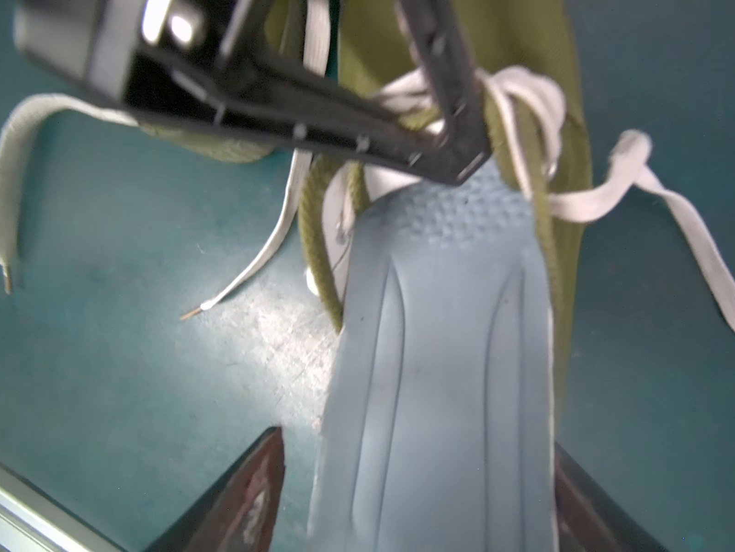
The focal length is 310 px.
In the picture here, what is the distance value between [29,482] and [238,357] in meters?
0.20

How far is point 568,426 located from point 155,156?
0.956 ft

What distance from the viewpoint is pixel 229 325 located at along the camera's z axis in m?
0.20

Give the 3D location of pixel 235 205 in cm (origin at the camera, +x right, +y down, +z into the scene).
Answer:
(-8.0, -4.1, 19.8)

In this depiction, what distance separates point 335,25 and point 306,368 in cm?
18.6

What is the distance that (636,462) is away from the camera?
0.524 feet

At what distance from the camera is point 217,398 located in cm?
21.2

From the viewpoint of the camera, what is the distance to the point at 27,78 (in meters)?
0.22

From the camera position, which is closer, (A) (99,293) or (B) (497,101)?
(B) (497,101)

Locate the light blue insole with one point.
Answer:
(447,359)

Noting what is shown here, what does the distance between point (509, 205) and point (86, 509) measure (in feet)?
1.11

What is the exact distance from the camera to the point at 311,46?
0.544 feet

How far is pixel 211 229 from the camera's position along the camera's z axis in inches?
7.97

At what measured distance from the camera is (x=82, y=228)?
0.22m

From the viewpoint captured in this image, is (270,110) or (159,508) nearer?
(270,110)

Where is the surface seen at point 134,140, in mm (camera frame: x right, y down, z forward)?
(-148, -81, 209)

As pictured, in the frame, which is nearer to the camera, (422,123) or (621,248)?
(422,123)

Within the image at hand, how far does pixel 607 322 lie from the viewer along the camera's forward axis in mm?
157
